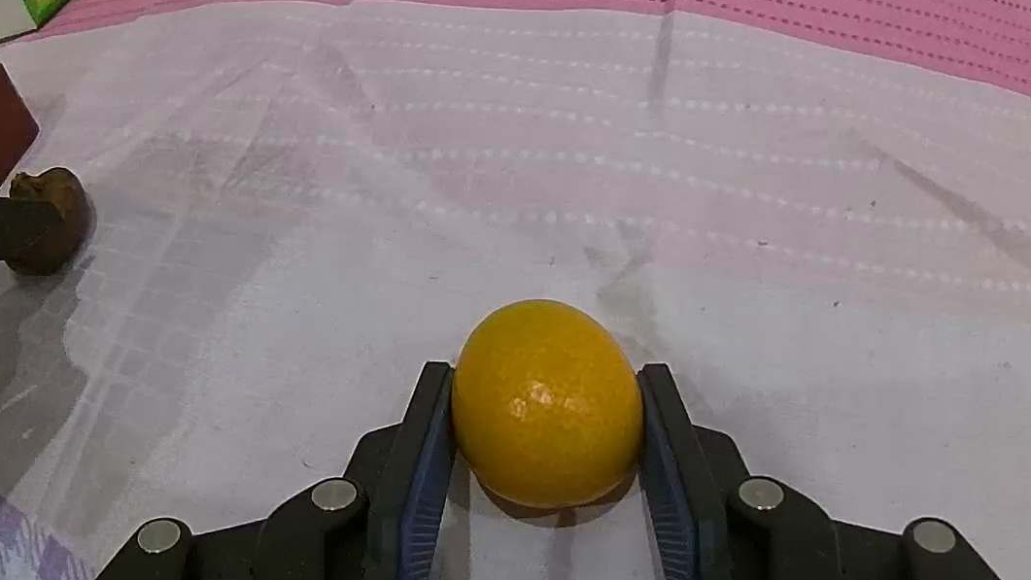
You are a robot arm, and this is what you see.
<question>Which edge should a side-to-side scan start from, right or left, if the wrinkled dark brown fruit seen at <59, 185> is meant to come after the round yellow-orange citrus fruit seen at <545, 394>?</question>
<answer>right</answer>
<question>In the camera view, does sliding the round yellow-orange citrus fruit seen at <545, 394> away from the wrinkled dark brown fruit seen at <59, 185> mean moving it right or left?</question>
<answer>right</answer>
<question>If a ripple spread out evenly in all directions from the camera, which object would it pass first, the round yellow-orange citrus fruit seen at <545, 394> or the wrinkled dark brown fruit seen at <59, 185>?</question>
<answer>the round yellow-orange citrus fruit</answer>
